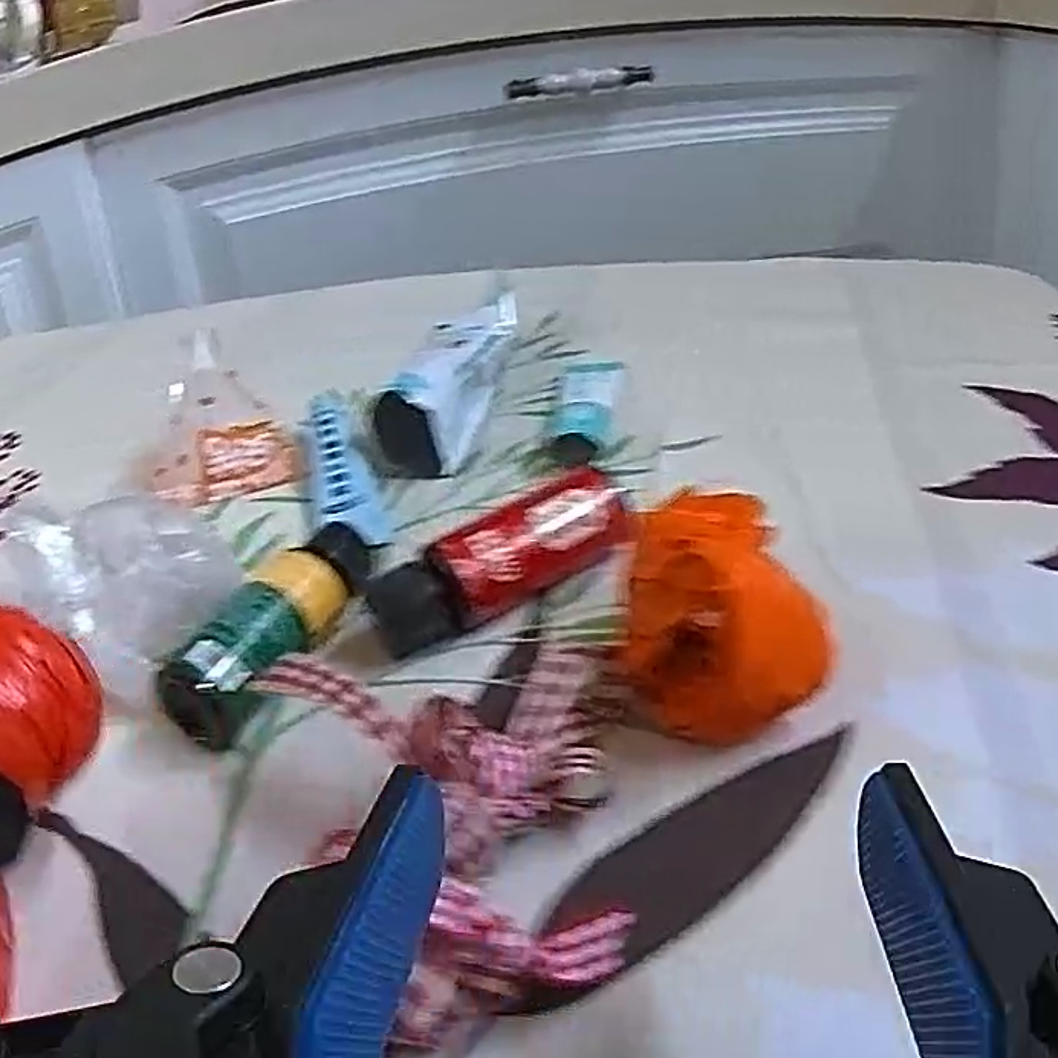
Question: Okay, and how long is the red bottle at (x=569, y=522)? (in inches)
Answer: 2.8 in.

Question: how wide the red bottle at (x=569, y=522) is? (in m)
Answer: 0.023 m.

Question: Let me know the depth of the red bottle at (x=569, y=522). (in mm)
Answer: 235 mm.

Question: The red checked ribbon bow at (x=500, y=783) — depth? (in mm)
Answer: 162 mm.

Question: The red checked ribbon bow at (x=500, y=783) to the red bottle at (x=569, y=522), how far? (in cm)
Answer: 8.7 cm.

